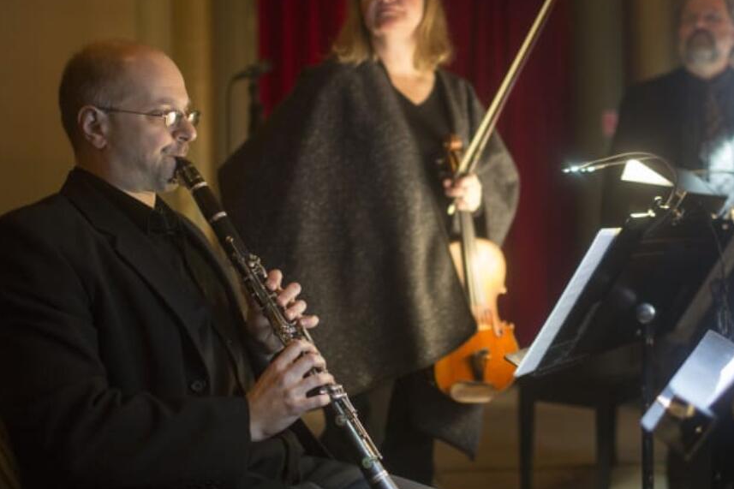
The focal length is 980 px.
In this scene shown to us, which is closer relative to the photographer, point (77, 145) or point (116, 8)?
point (77, 145)

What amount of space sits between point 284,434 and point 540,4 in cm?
374

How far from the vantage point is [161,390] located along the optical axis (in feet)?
5.46

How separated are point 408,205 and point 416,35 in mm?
564

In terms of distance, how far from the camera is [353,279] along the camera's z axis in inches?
102

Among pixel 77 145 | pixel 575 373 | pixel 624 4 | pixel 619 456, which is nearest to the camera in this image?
pixel 77 145

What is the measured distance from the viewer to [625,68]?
4776mm

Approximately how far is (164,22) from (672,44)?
2.41m

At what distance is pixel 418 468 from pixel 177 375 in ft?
4.19

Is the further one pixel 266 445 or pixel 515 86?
pixel 515 86

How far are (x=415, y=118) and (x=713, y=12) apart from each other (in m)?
1.23

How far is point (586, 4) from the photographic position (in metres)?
4.85

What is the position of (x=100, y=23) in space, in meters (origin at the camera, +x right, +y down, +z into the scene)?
(-0.90, -0.75, 3.35)

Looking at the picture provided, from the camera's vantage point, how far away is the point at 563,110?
5.15 m

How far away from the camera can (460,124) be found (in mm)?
2802

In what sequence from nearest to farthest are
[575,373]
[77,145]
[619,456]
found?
1. [77,145]
2. [575,373]
3. [619,456]

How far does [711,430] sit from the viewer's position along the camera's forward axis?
1229mm

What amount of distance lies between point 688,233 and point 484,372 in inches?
32.4

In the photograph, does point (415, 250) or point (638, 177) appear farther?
point (415, 250)

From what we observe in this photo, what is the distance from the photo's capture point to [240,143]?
436 centimetres

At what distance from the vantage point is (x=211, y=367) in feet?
5.96

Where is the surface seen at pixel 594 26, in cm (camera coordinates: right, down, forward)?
(113, -108, 482)

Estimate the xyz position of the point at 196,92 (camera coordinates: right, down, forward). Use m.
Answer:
(-0.68, -0.61, 3.97)
